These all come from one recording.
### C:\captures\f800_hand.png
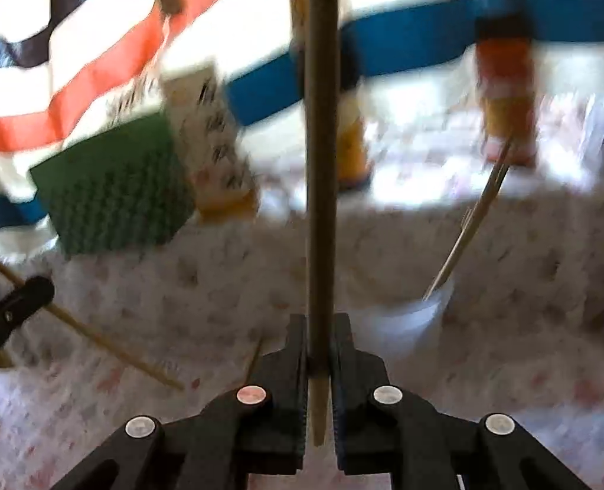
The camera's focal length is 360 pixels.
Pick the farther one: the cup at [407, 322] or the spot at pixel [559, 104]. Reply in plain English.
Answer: Of the pair the cup at [407, 322] and the spot at pixel [559, 104], the one farther out is the spot at pixel [559, 104].
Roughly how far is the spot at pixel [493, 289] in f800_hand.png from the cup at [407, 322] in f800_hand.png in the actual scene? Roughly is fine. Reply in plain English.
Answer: Straight-line distance, the spot at pixel [493, 289] in f800_hand.png to the cup at [407, 322] in f800_hand.png: 0.14 metres.
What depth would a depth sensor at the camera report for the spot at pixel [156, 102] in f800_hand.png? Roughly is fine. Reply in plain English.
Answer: The distance from the camera to the spot at pixel [156, 102] in f800_hand.png is 0.39 metres.
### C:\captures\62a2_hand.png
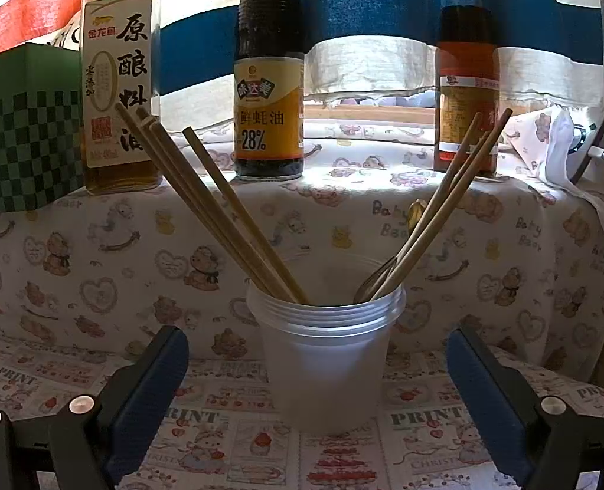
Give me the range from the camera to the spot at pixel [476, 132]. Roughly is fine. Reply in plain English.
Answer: The spot at pixel [476, 132] has a depth from the camera of 0.28 metres.
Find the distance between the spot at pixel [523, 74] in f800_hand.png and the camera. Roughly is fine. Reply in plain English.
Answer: In camera coordinates, the spot at pixel [523, 74] in f800_hand.png has a depth of 0.27 metres.
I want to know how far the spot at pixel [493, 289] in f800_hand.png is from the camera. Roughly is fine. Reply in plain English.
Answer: From the lens, the spot at pixel [493, 289] in f800_hand.png is about 0.34 metres away.
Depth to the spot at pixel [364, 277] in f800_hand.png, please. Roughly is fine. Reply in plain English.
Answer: The spot at pixel [364, 277] in f800_hand.png appears at a camera distance of 0.33 metres.
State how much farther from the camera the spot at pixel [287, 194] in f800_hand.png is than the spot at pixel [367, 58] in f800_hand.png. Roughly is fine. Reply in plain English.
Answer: Compared with the spot at pixel [367, 58] in f800_hand.png, the spot at pixel [287, 194] in f800_hand.png is farther from the lens by 0.13 metres.
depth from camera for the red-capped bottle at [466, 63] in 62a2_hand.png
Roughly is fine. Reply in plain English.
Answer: The red-capped bottle at [466, 63] in 62a2_hand.png is at a depth of 0.27 metres.
